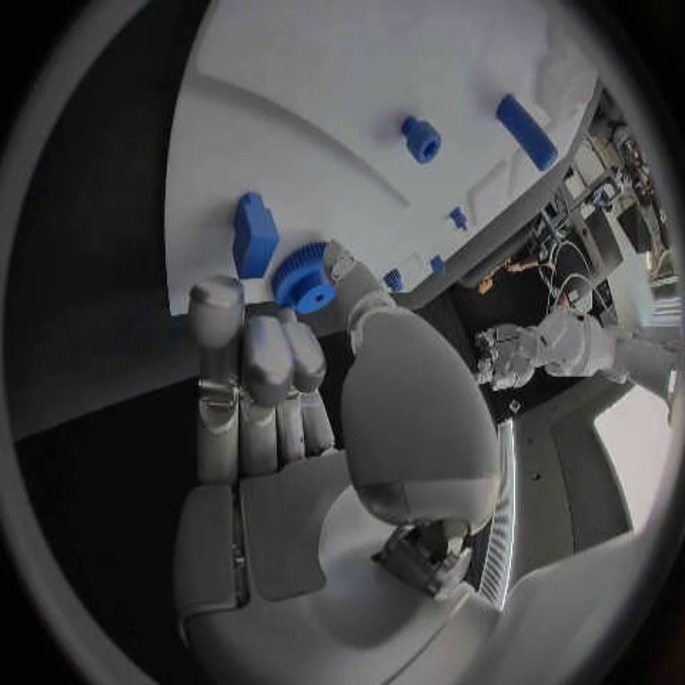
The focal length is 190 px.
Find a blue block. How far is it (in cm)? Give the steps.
Position in the image: (256, 241)
Opposite edges: (256, 193), (256, 277)
Span in pixels = 277 - 193 = 84 px
Physical span ≈ 3.1 cm
Depth = focal length × physical span / span in pixels = 190 × 3.1 / 84 = 7.0 cm
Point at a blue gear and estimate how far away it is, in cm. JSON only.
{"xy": [300, 281], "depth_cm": 12.9}
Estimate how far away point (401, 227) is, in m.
0.156
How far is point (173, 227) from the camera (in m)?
0.063
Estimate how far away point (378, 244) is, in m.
0.165
